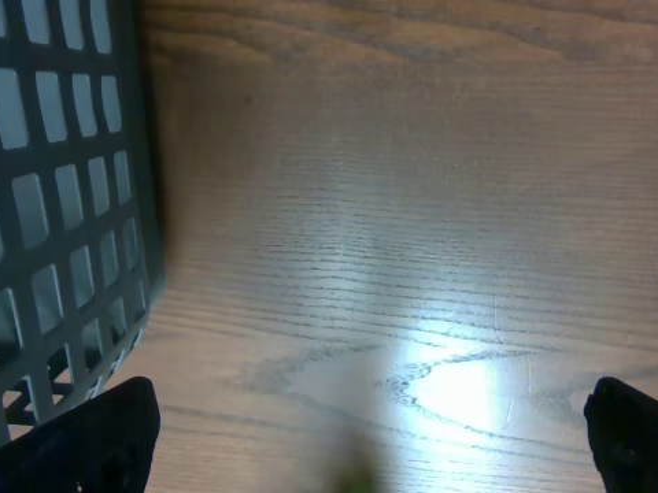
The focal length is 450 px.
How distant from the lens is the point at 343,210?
0.279 meters

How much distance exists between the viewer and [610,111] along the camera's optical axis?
0.235m

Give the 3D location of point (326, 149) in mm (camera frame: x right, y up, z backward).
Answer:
(-1, 58, -269)

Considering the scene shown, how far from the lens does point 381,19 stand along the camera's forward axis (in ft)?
0.790

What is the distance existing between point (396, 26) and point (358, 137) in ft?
0.208

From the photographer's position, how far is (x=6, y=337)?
6.35 inches

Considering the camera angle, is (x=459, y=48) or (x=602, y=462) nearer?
(x=602, y=462)

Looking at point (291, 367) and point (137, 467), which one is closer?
point (137, 467)

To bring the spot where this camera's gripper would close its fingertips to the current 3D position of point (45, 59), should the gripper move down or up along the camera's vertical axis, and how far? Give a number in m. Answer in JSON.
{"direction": "up", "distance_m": 0.105}

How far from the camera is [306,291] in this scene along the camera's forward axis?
0.301m

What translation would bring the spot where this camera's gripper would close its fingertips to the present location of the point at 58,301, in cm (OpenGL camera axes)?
(-11.7, 1.2, -9.4)

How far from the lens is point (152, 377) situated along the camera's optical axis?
345 millimetres

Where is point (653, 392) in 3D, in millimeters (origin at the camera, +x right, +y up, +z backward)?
(222, -100, -283)

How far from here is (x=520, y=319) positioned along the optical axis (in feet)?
0.927

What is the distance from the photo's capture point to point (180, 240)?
11.98 inches

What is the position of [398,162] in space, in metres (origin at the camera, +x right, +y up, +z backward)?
(0.042, 0.050, -0.264)

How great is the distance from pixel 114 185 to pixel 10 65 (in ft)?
0.254

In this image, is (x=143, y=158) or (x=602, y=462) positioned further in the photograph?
(x=143, y=158)

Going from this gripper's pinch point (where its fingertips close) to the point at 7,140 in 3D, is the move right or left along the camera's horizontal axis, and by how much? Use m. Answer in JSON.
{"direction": "left", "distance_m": 0.115}

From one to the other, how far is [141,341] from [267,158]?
6.62 inches

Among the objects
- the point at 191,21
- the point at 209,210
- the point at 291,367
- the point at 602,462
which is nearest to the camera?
the point at 602,462

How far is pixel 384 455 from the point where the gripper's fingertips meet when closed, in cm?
27.3

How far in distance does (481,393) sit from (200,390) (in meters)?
0.206

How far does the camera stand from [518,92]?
24.0 cm

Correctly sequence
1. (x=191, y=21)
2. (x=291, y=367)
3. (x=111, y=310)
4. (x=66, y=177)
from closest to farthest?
(x=66, y=177)
(x=111, y=310)
(x=191, y=21)
(x=291, y=367)

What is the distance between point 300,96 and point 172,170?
0.313ft

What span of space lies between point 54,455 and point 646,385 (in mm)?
339
